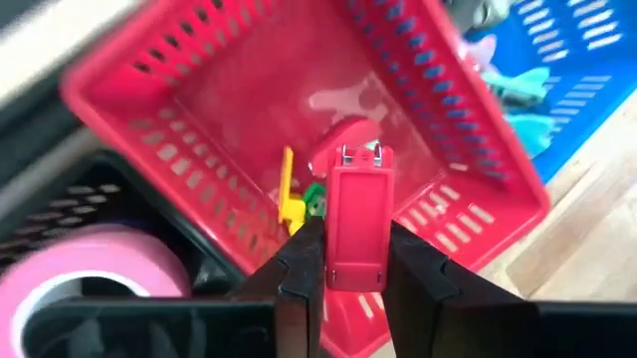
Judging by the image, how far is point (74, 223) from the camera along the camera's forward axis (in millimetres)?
133

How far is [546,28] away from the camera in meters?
0.189

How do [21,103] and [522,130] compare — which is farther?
[522,130]

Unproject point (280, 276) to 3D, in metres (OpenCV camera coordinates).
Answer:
(-0.008, 0.020, 0.066)

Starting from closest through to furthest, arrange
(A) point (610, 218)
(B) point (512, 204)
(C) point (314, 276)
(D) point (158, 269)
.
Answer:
(C) point (314, 276), (D) point (158, 269), (B) point (512, 204), (A) point (610, 218)

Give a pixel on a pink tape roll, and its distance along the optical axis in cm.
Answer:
(91, 268), 10.6 cm

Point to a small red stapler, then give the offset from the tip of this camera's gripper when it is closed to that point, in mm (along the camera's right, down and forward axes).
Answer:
(358, 215), offset (0, -10, -23)

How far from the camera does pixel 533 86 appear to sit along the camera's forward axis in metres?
0.170

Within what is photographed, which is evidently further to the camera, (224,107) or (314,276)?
(224,107)

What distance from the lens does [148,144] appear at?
114 millimetres

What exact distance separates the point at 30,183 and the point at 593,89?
27.1 cm

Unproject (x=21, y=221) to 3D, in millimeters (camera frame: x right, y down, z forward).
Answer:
(-95, 13, 101)

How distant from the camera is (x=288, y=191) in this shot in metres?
0.156

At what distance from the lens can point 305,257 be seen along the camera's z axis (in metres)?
0.076

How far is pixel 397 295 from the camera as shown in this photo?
0.082 m

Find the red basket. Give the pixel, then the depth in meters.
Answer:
(468, 118), 0.133 meters

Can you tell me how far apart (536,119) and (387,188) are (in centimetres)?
10.9

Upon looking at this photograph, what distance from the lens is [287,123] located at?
164mm

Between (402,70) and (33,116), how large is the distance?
0.152 m

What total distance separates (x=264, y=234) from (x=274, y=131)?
0.169ft
